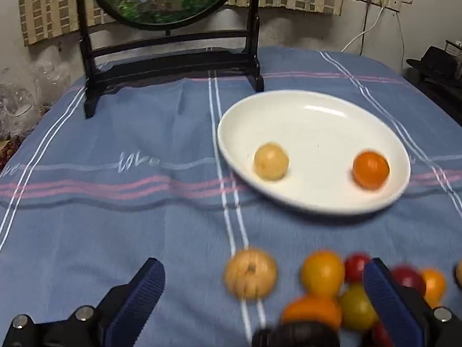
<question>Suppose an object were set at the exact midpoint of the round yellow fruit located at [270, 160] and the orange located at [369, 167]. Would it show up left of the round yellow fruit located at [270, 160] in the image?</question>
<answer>no</answer>
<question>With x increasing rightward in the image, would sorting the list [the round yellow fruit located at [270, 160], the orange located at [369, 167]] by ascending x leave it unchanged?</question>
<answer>yes</answer>
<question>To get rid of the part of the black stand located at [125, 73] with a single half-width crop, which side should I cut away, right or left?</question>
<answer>left</answer>
